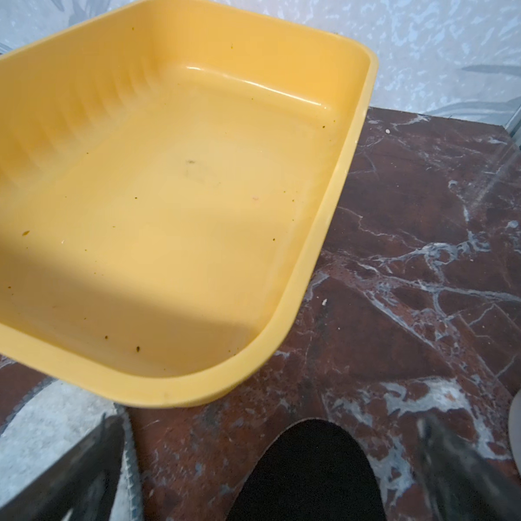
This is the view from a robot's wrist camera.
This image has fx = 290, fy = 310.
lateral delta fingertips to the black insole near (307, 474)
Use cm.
Right: 1.8 cm
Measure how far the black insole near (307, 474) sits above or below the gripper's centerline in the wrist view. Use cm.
Down: 6.0 cm
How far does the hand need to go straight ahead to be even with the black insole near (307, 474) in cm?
Approx. 2.1 cm
